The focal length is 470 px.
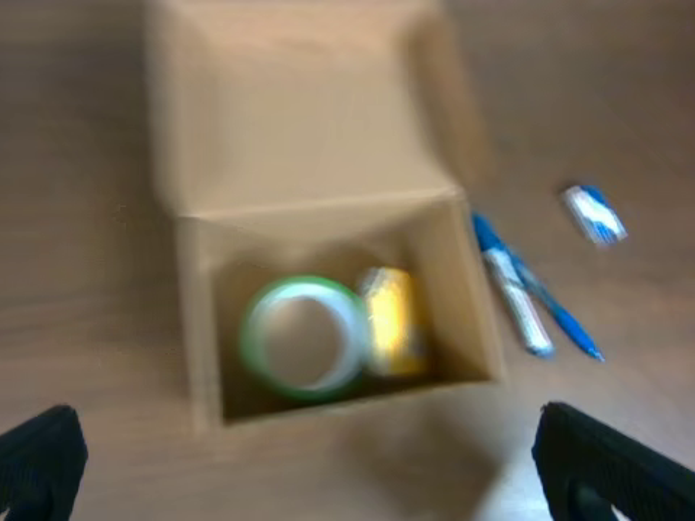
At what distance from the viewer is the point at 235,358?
374mm

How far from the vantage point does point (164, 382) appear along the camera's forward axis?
0.36m

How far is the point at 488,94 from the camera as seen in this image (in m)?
0.49

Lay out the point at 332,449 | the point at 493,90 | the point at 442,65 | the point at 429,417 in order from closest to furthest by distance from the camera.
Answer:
the point at 442,65 < the point at 332,449 < the point at 429,417 < the point at 493,90

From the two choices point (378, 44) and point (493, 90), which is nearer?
point (378, 44)

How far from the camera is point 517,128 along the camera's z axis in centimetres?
49.0

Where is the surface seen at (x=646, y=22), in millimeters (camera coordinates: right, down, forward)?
(347, -278, 568)

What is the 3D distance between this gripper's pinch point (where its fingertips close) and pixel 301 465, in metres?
0.30

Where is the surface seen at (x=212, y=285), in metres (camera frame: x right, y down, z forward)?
(-0.112, 0.021, 0.379)

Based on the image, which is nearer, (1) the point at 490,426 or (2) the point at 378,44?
(2) the point at 378,44

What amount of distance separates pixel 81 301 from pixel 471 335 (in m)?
0.30

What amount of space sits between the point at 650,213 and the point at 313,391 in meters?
0.39

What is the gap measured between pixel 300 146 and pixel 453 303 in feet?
0.53

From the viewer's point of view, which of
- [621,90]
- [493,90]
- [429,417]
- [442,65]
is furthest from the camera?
[621,90]

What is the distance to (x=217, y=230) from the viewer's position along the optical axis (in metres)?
0.31

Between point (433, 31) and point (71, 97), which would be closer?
point (433, 31)

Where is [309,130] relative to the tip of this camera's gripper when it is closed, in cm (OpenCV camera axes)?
(-2.0, -12.4, 23.1)

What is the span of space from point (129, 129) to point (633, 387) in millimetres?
514

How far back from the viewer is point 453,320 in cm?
35.9

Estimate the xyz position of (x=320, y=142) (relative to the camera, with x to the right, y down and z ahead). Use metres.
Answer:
(-0.019, -0.082, 0.326)

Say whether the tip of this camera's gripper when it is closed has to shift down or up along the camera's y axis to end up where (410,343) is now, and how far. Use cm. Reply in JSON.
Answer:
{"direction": "down", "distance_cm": 3.1}

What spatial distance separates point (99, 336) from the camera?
355 millimetres

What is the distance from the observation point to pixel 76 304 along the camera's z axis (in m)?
0.36

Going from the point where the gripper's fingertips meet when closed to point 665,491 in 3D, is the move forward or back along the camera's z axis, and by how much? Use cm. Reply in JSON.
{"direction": "back", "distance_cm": 2.9}

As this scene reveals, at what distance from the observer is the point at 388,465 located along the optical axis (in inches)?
15.10

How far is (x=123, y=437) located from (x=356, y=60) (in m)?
0.33

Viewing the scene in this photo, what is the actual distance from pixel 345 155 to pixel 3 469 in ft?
0.94
